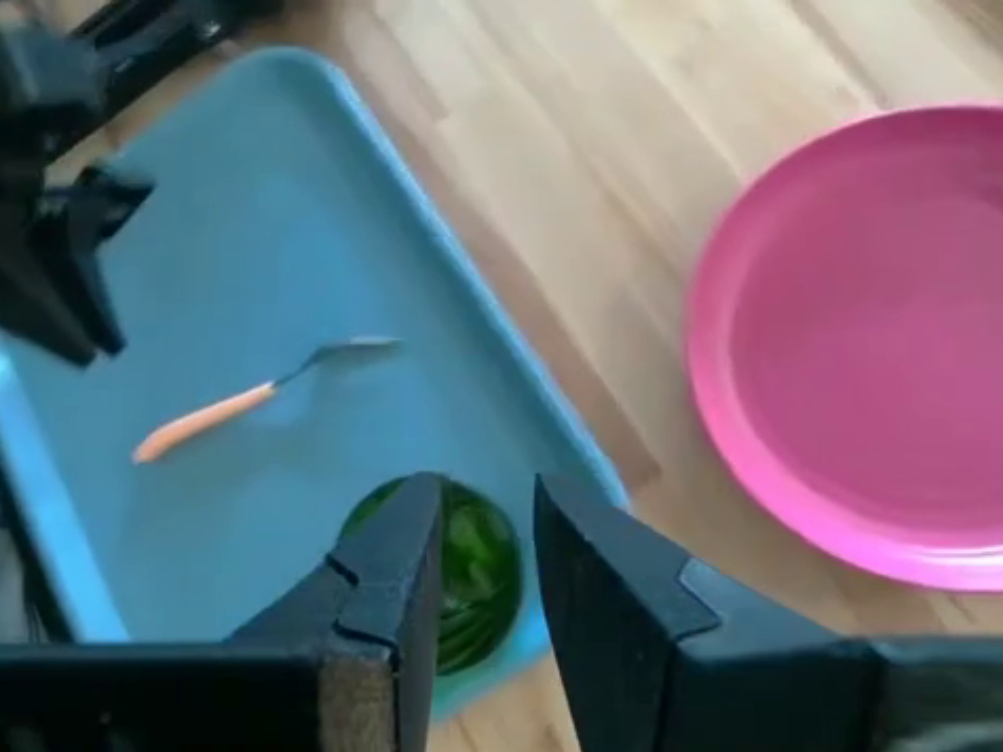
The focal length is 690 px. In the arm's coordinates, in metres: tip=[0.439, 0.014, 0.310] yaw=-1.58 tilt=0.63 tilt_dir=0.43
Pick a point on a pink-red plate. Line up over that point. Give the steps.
Pink-red plate: at (892, 303)
Spot straight below the gripper: (604, 513)
Gap right in the image ≈ 0.162 m
Gap up in the image ≈ 0.114 m
Image right, in the arm's axes = (cos(yaw), sin(yaw)) = (cos(-1.58), sin(-1.58)) = (-0.009, -1.000)
Image up, in the arm's axes = (-sin(yaw), cos(yaw)) = (1.000, -0.009)
Move = gap right × image right + gap up × image up = 0.162 × (-0.009, -1.000) + 0.114 × (1.000, -0.009) = (0.113, -0.163) m
Goal = tip + move = (0.439, 0.014) + (0.113, -0.163) = (0.552, -0.149) m
Length of the move = √(0.113² + (-0.163)²) = 0.198 m
Lined up already (within 0.02 m)? 0.198 ≥ 0.02, so no
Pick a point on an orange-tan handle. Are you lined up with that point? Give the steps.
Orange-tan handle: at (193, 423)
Spot straight below the gripper: (604, 513)
Gap right in the image ≈ -0.275 m
Gap up in the image ≈ 0.061 m
Image right, in the arm's axes = (cos(yaw), sin(yaw)) = (cos(-1.58), sin(-1.58)) = (-0.009, -1.000)
Image up, in the arm's axes = (-sin(yaw), cos(yaw)) = (1.000, -0.009)
Move = gap right × image right + gap up × image up = -0.275 × (-0.009, -1.000) + 0.061 × (1.000, -0.009) = (0.063, 0.274) m
Goal = tip + move = (0.439, 0.014) + (0.063, 0.274) = (0.502, 0.288) m
Length of the move = √(0.063² + 0.274²) = 0.281 m
Lined up (within 0.02 m)? 0.281 ≥ 0.02, so no
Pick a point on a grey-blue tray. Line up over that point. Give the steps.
Grey-blue tray: at (286, 250)
Spot straight below the gripper: (604, 513)
Gap right in the image ≈ -0.210 m
Gap up in the image ≈ 0.183 m
Image right, in the arm's axes = (cos(yaw), sin(yaw)) = (cos(-1.58), sin(-1.58)) = (-0.009, -1.000)
Image up, in the arm's axes = (-sin(yaw), cos(yaw)) = (1.000, -0.009)
Move = gap right × image right + gap up × image up = -0.210 × (-0.009, -1.000) + 0.183 × (1.000, -0.009) = (0.185, 0.208) m
Goal = tip + move = (0.439, 0.014) + (0.185, 0.208) = (0.624, 0.222) m
Length of the move = √(0.185² + 0.208²) = 0.278 m
Lined up already (within 0.02 m)? 0.278 ≥ 0.02, so no
